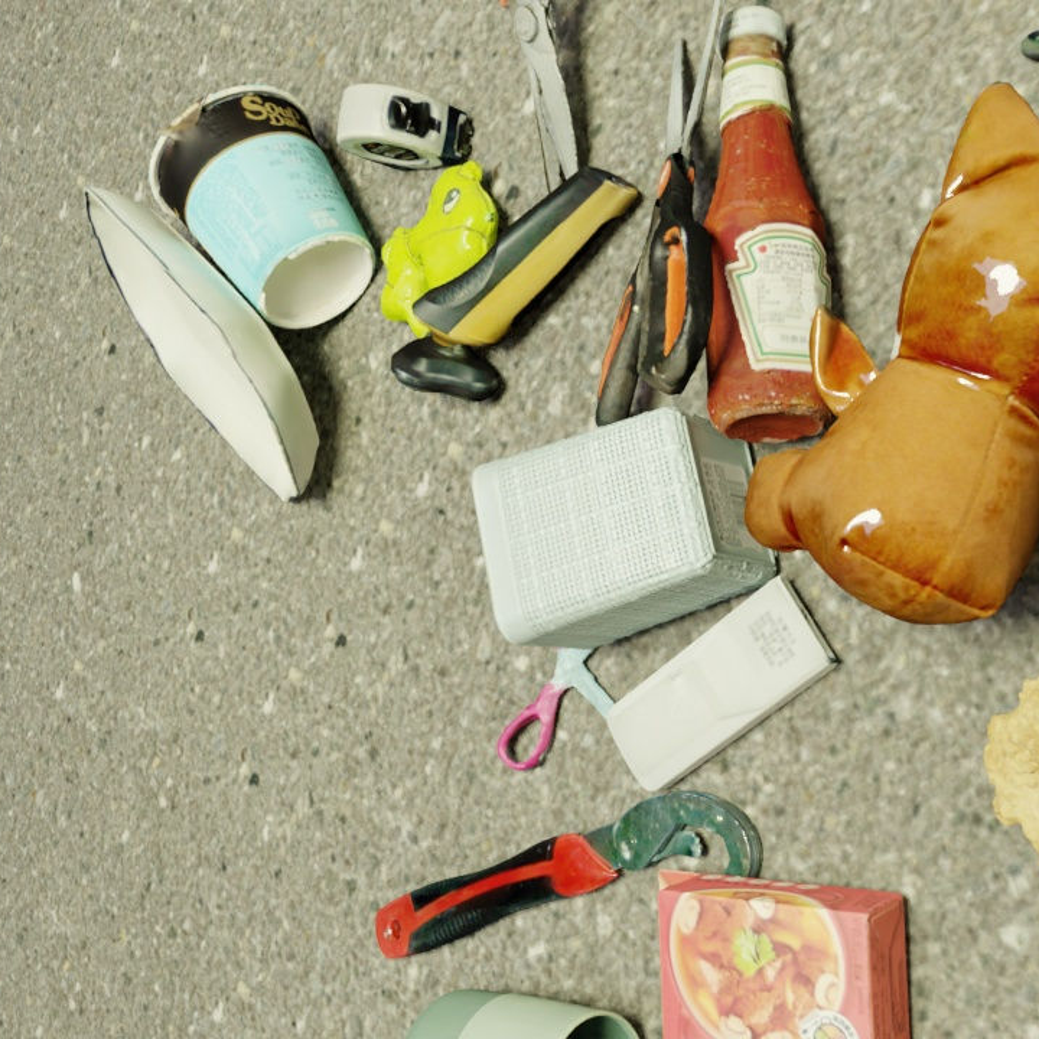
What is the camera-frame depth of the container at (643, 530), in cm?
62.6
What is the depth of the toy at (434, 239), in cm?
76.9
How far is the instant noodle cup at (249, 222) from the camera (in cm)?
81.9
